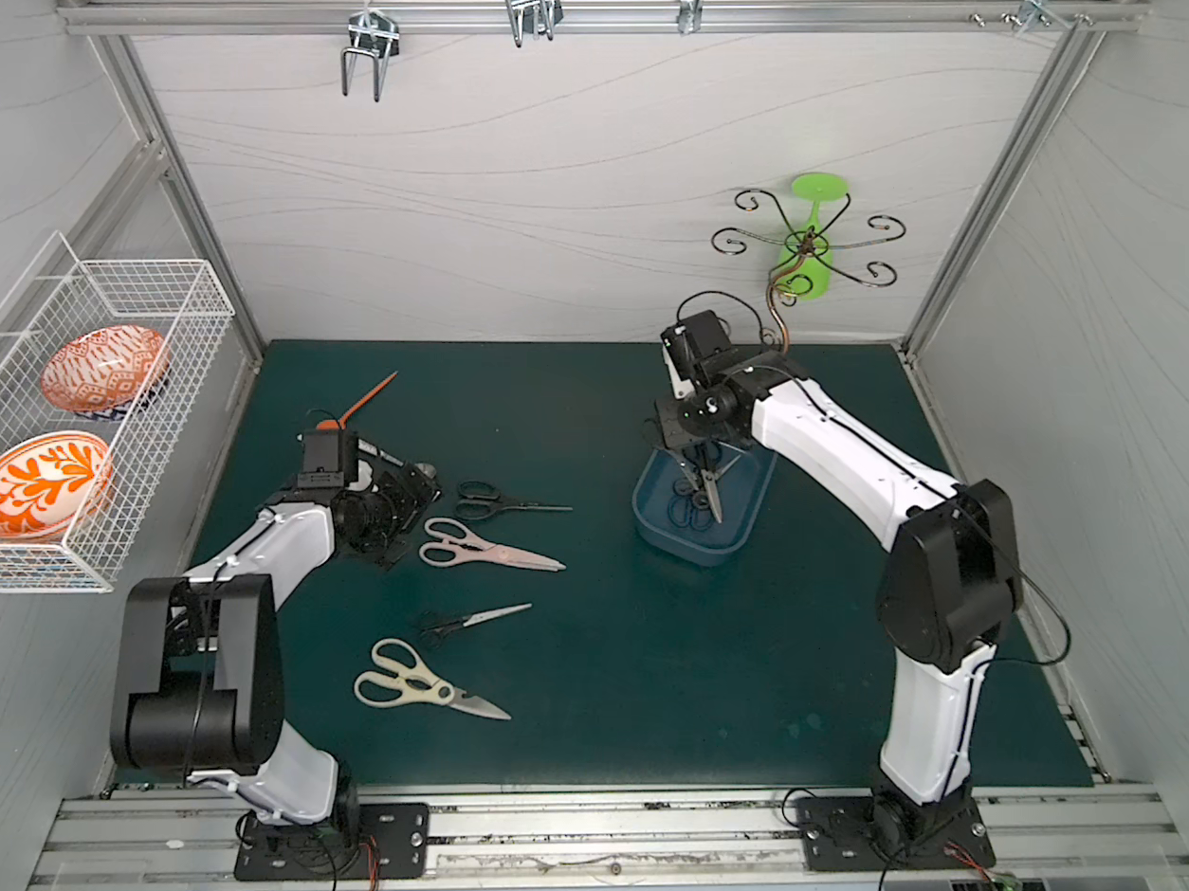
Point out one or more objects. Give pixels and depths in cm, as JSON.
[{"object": "pink kitchen scissors", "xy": [448, 543], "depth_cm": 98.4}, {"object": "large black handled scissors", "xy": [478, 501], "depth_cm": 103.0}, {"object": "cream kitchen scissors", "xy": [404, 676], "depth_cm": 86.2}, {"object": "orange patterned bowl front", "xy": [41, 486], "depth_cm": 64.6}, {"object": "aluminium base rail", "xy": [95, 841], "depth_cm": 76.3}, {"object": "copper hook stand rod", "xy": [795, 273], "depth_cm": 95.3}]
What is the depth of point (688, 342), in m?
0.737
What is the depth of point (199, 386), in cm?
74.6
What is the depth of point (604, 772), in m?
0.800
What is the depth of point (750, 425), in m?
0.664
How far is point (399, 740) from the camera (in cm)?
83.4
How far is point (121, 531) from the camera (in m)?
0.614
